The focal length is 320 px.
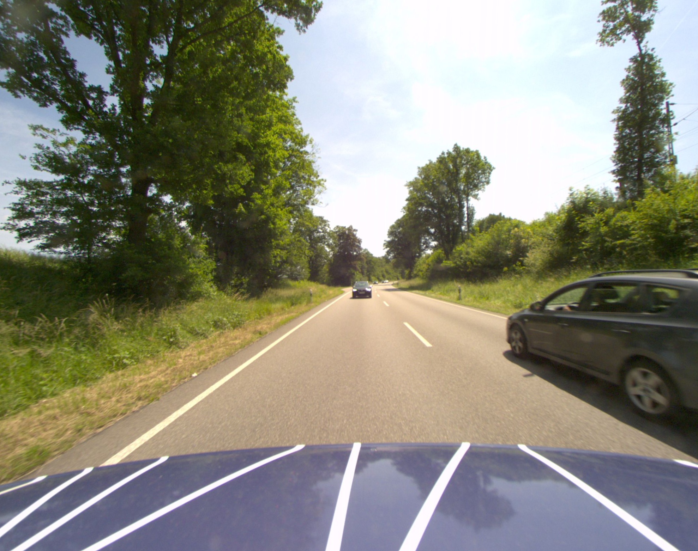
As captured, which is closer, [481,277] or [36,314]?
[36,314]

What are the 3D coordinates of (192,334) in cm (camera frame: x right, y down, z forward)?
(-450, 172, 938)

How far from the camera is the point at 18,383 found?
390 cm

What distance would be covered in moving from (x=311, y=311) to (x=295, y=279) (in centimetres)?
3122

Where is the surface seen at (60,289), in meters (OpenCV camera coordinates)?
(-9.42, 0.48, 10.80)

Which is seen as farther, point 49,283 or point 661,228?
point 661,228

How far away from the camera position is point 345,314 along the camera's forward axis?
15864 millimetres

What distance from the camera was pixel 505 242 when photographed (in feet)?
94.9

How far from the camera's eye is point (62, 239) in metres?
9.82

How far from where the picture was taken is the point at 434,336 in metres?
9.11

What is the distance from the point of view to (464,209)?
2133 inches

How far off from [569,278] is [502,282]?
8910 millimetres

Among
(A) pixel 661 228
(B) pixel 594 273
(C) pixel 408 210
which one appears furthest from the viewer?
(C) pixel 408 210

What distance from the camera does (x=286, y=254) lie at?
2604 centimetres

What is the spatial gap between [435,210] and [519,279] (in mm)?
41300

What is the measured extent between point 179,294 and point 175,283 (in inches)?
25.7

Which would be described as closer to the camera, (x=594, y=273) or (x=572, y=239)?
(x=594, y=273)

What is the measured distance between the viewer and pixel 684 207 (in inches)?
547

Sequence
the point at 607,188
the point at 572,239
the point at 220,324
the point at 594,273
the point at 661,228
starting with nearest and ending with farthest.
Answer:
1. the point at 220,324
2. the point at 661,228
3. the point at 594,273
4. the point at 572,239
5. the point at 607,188

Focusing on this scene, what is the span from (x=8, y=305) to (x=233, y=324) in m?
5.64

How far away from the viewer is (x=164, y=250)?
13.4m

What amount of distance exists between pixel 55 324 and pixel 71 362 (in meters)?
2.52

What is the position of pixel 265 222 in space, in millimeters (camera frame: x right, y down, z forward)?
(-6071, -3839, 23993)
